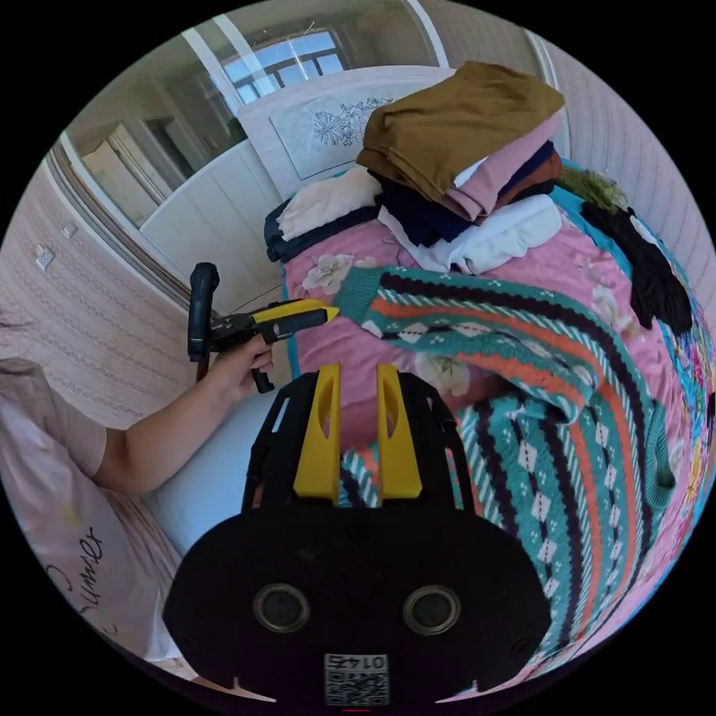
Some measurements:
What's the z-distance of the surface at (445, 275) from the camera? Somewhere near 0.343m.
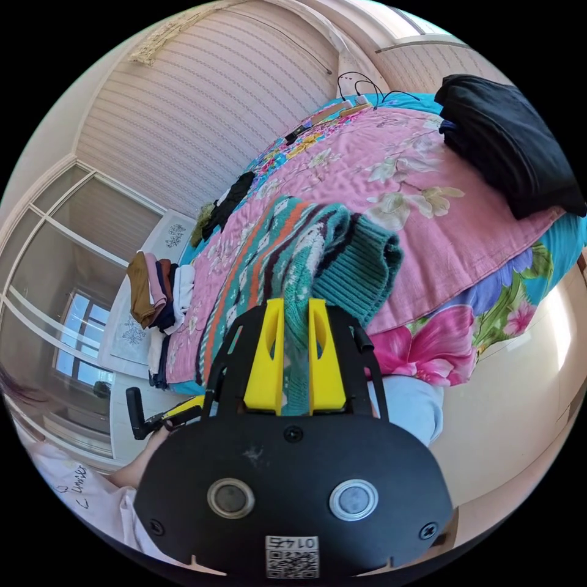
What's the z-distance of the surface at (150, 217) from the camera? Somewhere near 1.629m.
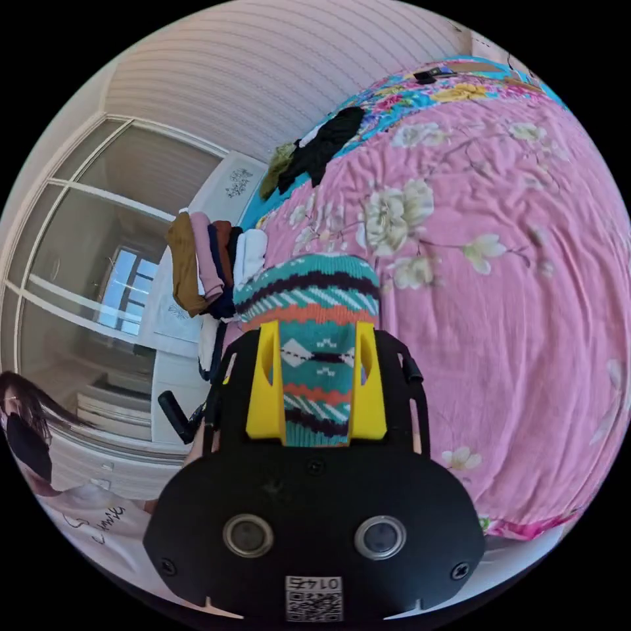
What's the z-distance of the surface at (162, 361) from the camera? Somewhere near 1.124m.
